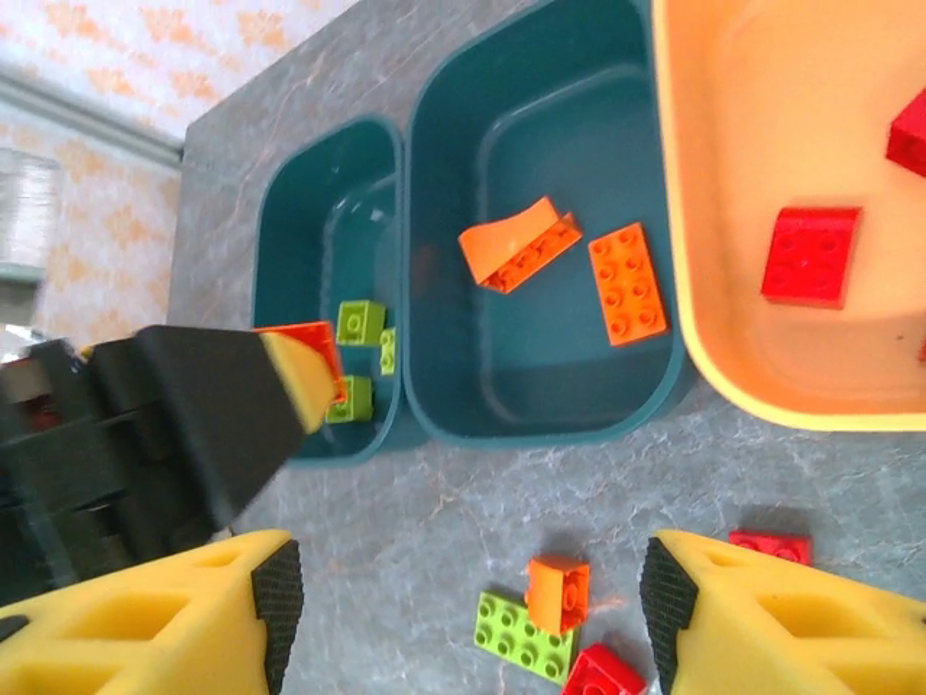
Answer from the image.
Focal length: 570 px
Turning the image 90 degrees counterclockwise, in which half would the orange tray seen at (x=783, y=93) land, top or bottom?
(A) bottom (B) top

B

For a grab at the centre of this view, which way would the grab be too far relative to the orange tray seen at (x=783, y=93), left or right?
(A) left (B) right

A

